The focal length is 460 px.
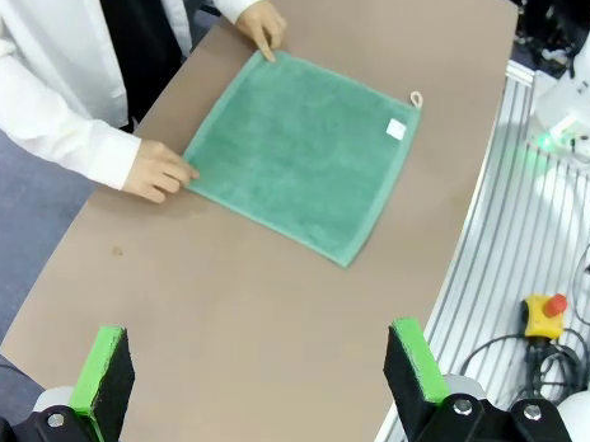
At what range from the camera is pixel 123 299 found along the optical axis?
68.8 cm

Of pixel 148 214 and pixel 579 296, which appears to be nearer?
pixel 148 214

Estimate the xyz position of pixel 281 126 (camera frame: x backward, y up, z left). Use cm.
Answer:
(-80.7, 16.8, 2.3)

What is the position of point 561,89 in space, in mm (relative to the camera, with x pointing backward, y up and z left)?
(-909, 295, -618)

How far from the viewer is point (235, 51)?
2.851ft

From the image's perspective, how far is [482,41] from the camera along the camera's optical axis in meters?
0.912

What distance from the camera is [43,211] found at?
1.675 metres

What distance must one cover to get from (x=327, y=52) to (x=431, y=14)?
0.916 feet

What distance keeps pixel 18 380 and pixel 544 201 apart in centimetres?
178.9

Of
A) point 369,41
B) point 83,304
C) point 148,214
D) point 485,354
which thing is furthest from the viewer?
point 369,41

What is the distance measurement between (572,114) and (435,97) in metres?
0.369

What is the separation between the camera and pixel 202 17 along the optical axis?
76.37 inches

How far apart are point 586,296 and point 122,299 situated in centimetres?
93.5

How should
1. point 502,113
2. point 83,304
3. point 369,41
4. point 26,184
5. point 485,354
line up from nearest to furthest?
1. point 83,304
2. point 485,354
3. point 369,41
4. point 502,113
5. point 26,184

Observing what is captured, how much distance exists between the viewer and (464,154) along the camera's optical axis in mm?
807

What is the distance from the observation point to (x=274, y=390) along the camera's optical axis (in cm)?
65.2

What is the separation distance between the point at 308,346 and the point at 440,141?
1.434ft

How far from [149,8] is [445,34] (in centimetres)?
61.5

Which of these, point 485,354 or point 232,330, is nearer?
point 232,330

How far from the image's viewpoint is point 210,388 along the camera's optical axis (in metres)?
0.649

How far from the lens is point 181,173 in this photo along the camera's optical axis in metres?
0.699

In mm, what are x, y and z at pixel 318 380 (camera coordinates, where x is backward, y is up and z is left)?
(-661, -238, -37)

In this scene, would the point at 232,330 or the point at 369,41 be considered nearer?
the point at 232,330
